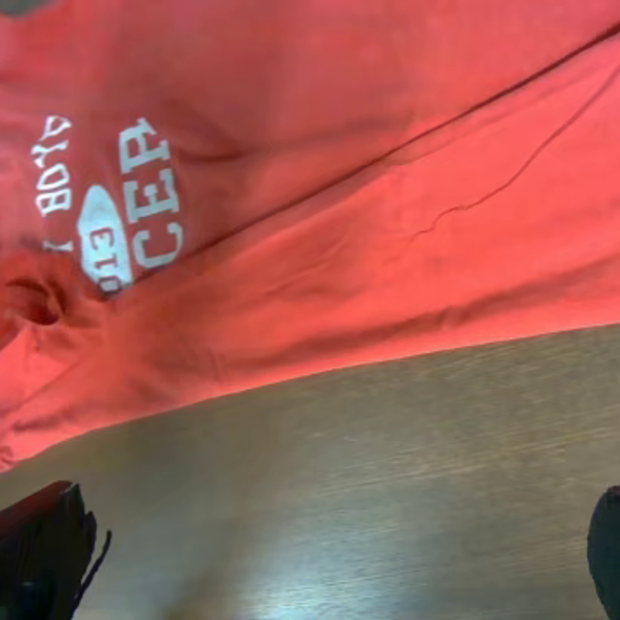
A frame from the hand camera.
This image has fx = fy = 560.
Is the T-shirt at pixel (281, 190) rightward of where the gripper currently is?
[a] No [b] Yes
a
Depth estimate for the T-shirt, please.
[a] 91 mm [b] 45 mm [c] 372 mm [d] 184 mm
c
